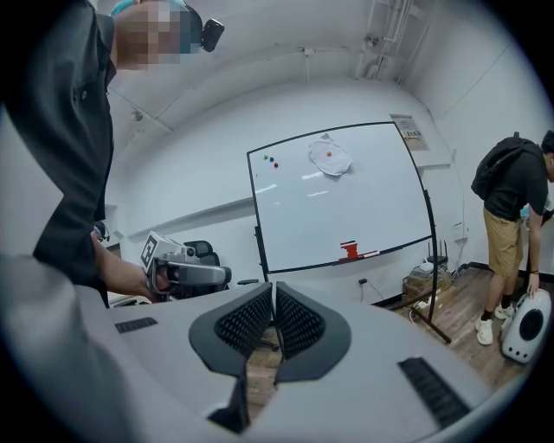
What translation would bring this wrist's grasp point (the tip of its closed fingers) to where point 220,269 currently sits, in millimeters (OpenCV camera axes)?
(-68, 13, 53)

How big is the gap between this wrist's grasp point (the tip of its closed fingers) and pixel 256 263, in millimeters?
1279

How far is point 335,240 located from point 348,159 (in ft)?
1.708

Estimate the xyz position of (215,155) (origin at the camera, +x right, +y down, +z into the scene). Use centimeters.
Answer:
(-75.1, -78.4, 141.2)

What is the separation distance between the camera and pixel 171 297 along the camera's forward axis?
6.09 inches

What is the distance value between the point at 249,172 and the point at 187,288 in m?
0.853

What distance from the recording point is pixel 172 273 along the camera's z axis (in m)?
0.162

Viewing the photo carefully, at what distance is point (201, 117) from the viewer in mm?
1520

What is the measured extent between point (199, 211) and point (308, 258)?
130.4 cm

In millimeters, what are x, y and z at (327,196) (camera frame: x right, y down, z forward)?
(309, -139, 759)

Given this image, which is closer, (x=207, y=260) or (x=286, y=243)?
(x=286, y=243)

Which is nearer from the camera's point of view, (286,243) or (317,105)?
(286,243)

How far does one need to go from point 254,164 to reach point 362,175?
723 millimetres

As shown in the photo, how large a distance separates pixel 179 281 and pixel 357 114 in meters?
1.975

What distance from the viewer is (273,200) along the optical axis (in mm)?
838

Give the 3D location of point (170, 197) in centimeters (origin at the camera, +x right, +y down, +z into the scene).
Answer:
(-145.9, -30.2, 150.1)

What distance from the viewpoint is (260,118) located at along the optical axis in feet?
4.420

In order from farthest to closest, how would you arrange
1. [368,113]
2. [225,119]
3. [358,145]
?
1. [225,119]
2. [368,113]
3. [358,145]

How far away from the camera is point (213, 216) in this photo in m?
1.431

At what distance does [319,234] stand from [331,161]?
47.5 cm

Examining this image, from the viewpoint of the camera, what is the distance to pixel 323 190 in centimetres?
76.7

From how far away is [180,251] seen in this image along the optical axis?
21.5 centimetres

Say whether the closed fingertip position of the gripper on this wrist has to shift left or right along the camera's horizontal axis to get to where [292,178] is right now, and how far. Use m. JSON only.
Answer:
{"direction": "right", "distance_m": 0.106}

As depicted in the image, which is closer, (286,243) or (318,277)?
(286,243)

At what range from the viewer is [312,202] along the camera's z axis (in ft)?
2.555

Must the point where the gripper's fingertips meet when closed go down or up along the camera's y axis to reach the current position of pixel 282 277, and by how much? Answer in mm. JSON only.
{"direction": "down", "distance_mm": 536}

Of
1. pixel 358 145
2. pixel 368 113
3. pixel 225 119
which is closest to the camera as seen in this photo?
pixel 358 145
